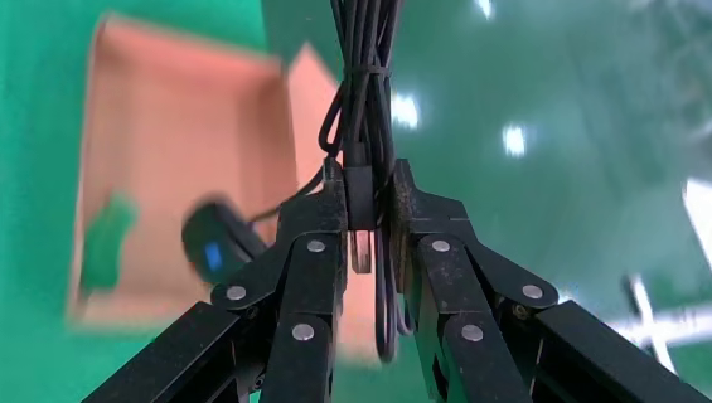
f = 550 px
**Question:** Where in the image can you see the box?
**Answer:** x=158, y=137

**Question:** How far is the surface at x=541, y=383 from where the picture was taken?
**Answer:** 10.0 cm

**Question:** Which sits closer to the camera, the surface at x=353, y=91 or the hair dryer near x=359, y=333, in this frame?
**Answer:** Not in view

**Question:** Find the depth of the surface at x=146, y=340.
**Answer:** 39.5 cm

